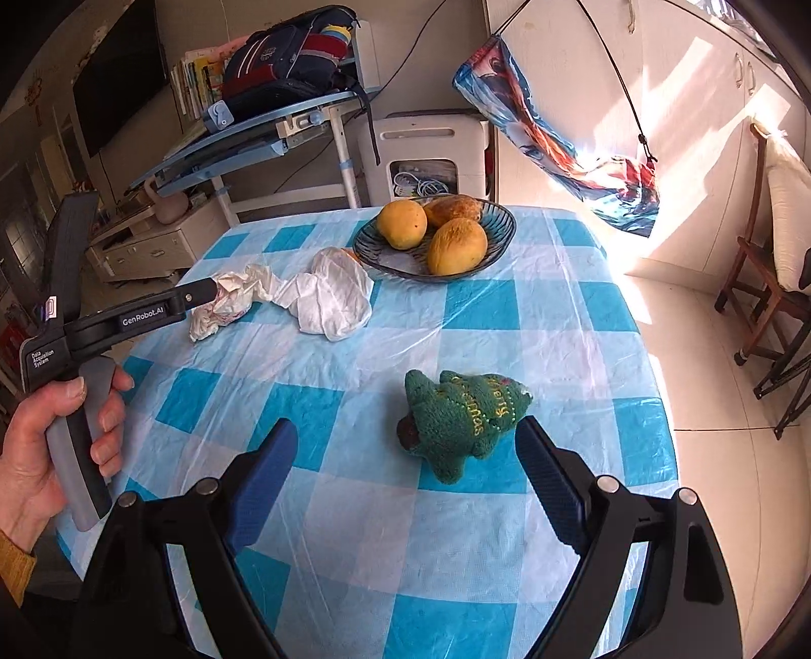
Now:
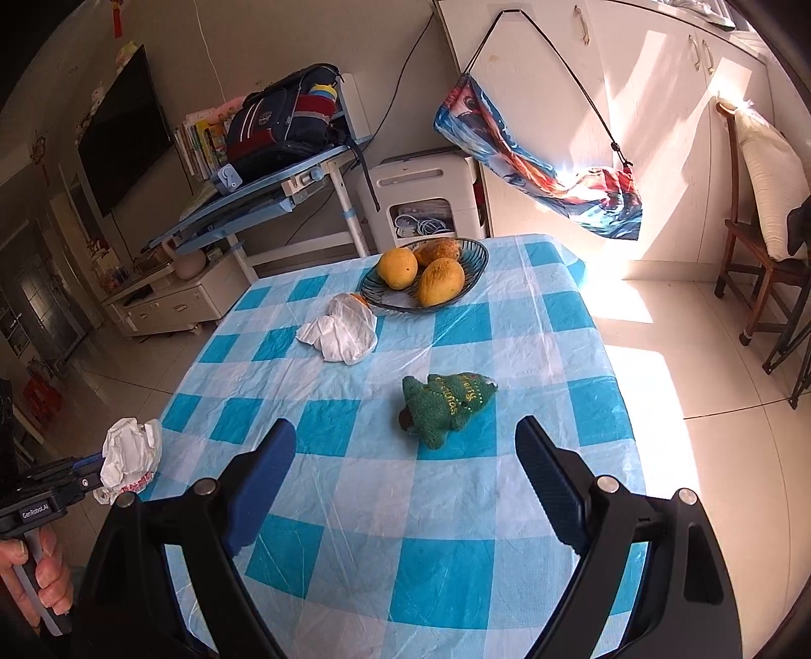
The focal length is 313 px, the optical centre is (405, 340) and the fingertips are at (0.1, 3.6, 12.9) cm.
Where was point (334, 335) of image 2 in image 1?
[315, 299]
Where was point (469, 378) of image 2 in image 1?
[500, 384]
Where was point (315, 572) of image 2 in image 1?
[279, 622]
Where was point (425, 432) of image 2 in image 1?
[436, 457]
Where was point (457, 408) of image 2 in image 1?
[483, 428]
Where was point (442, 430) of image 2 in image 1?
[461, 458]
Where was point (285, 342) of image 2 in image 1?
[254, 302]
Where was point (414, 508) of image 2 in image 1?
[413, 555]
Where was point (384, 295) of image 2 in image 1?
[382, 255]
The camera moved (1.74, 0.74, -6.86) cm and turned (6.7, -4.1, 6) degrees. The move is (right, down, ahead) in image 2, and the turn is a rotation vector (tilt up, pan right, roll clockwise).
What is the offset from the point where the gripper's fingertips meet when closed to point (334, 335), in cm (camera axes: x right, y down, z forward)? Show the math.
Match in image 1: (315, 299)
Lens distortion: small
Corrected for the turn = (315, 299) rotated by (-6.7, 4.1, -6) degrees = (338, 344)
Disparity in y = 344 − 335 = 9 px, too small to triangulate
Depth by eye ≈ 31.2 cm
Right of the camera = (x − centre x) × depth / focal length = (334 − 405) × 31.2 / 313 = -7.1 cm
Down from the camera = (y − centre y) × depth / focal length = (335 − 340) × 31.2 / 313 = -0.5 cm
From the fingertips = (right, down, depth) − fingertips = (-7.1, -0.5, 31.2) − (0.1, 3.6, 12.9) = (-7.2, -4.1, 18.3) cm
Between the fingers? no
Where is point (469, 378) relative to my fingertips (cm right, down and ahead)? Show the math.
Match in image 1: (500, 384)
Lens distortion: small
Corrected for the turn = (500, 384) rotated by (-6.7, 4.1, -6) degrees = (534, 412)
Disparity in x = 534 − 469 = 65 px
Pixels from centre = 534 − 405 = 129 px
Depth = (focal length × move right − pixels from centre × move ahead) / disparity = (313 × 1.74 − 129 × (-6.86)) / 65 = (544.62 − (-884.94)) / 65 = 1429.56 / 65 = 22.0 cm
Right of the camera = (x − centre x) × depth / focal length = (469 − 405) × 22.0 / 313 = 4.5 cm
Down from the camera = (y − centre y) × depth / focal length = (378 − 340) × 22.0 / 313 = 2.7 cm
From the fingertips = (right, down, depth) − fingertips = (4.5, 2.7, 22.0) − (0.1, 3.6, 12.9) = (4.4, -0.9, 9.1) cm
Between the fingers? no
